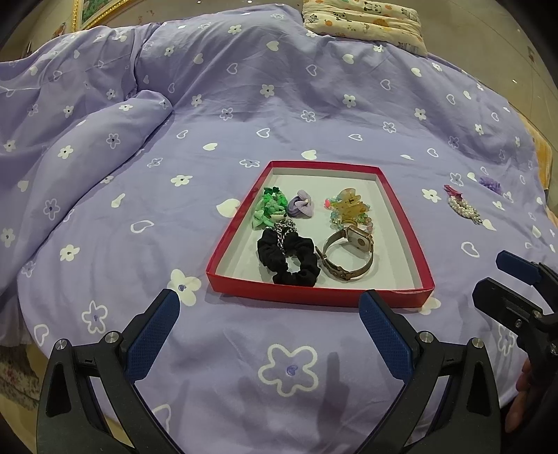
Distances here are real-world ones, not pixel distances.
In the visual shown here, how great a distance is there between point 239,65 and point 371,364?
2.363ft

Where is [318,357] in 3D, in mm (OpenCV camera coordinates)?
(35, 91, 132)

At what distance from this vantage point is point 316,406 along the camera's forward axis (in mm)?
107

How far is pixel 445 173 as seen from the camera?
369 millimetres

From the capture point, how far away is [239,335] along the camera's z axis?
0.516ft

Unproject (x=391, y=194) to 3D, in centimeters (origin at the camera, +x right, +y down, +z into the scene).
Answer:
(18.4, -5.4, 28.4)

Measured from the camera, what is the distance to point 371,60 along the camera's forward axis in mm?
459

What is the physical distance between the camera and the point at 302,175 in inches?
15.86

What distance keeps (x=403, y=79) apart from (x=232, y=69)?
53.9cm

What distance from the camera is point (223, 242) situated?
0.226 m

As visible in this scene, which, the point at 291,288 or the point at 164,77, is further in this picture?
the point at 164,77

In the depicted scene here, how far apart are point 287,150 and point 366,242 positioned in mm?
336

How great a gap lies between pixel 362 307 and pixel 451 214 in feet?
1.081

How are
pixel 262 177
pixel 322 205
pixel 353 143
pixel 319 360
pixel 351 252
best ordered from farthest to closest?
pixel 353 143
pixel 262 177
pixel 322 205
pixel 351 252
pixel 319 360

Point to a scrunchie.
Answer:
(289, 260)

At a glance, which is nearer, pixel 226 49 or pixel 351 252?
pixel 351 252

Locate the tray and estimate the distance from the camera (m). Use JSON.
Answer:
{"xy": [319, 297], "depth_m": 0.168}

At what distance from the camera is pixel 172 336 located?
16.7 cm

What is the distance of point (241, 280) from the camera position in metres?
0.180
